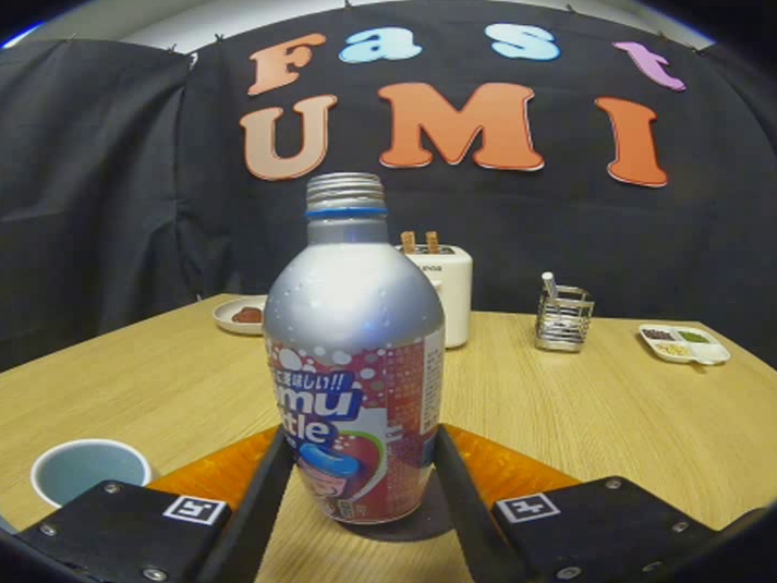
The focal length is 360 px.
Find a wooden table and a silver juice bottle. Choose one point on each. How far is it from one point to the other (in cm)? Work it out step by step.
Wooden table: at (627, 426), depth: about 28.9 cm
Silver juice bottle: at (355, 361), depth: about 10.4 cm
Difference across the image: about 33.1 cm
Depth difference = 28.9 - 10.4 = 18.5 cm
Total distance = sqrt(difference across the image^2 + depth difference^2) = sqrt(33.1^2 + 18.5^2) = 37.9 cm
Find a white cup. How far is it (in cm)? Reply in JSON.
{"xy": [89, 468], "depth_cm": 15.4}
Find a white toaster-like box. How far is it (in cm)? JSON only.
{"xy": [447, 288], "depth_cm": 49.6}
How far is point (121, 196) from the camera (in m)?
0.628
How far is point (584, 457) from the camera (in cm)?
26.6
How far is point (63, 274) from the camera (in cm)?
56.2
